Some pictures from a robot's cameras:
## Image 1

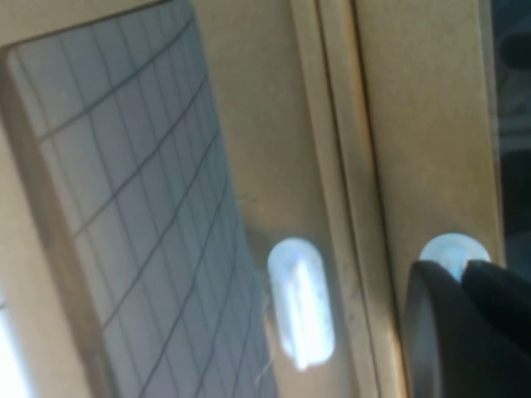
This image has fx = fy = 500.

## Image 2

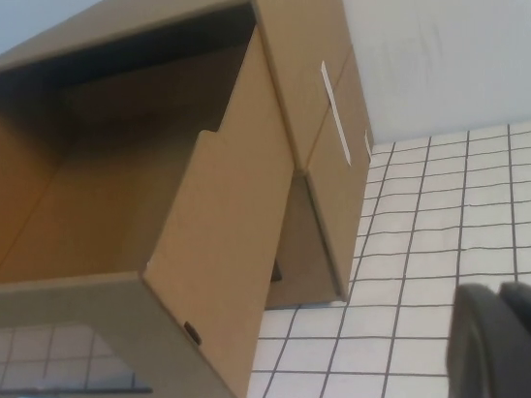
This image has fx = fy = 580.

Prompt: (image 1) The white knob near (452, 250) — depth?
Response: The white knob near (452, 250) is at a depth of 11.8 centimetres.

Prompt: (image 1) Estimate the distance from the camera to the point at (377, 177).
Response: The camera sees the point at (377, 177) at a depth of 12.5 centimetres.

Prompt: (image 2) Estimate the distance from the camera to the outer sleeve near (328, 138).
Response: Along the camera's viewing axis, the outer sleeve near (328, 138) is 54.4 centimetres out.

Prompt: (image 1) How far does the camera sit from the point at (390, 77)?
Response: The point at (390, 77) lies at roughly 11.5 centimetres from the camera.

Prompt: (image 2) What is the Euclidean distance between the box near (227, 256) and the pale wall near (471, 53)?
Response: Measured in 3D, the distance from the box near (227, 256) to the pale wall near (471, 53) is 49.3 centimetres.

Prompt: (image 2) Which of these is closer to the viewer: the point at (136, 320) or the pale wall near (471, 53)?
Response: Of the point at (136, 320) and the pale wall near (471, 53), the one in front from the camera's view is the point at (136, 320).

